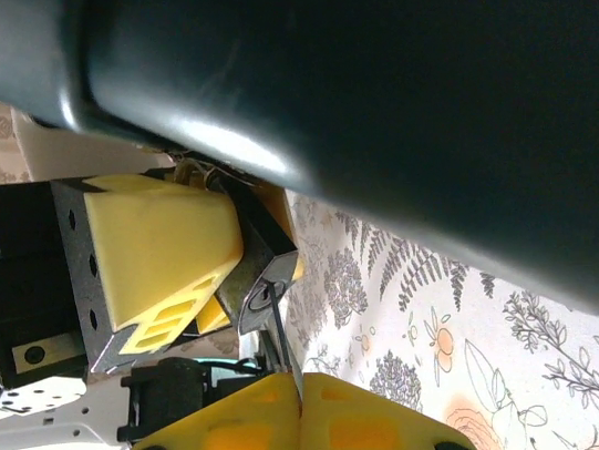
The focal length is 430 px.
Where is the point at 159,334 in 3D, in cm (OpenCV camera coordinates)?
(-3.9, 3.1, 12.0)

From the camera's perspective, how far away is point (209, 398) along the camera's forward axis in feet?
1.365

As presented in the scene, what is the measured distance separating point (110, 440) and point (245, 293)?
346 millimetres

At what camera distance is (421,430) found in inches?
2.59

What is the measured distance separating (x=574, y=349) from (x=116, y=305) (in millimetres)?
120

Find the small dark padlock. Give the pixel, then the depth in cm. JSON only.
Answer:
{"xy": [251, 277], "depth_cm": 10.4}

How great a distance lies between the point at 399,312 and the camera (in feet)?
0.691

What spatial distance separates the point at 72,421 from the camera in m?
0.370

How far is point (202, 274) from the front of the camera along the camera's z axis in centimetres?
10.0

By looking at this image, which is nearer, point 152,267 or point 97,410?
point 152,267

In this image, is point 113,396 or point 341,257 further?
point 113,396

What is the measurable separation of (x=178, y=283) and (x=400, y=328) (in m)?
0.139

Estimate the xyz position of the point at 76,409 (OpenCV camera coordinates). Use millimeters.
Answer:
(-197, 163, 375)

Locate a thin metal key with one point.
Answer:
[286,353]

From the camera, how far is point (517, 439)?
13.7 cm

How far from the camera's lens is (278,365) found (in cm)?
46.4

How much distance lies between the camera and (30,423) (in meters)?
0.361

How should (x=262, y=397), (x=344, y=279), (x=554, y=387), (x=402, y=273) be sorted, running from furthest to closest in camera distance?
1. (x=344, y=279)
2. (x=402, y=273)
3. (x=554, y=387)
4. (x=262, y=397)

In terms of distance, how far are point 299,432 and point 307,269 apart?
30.0 centimetres
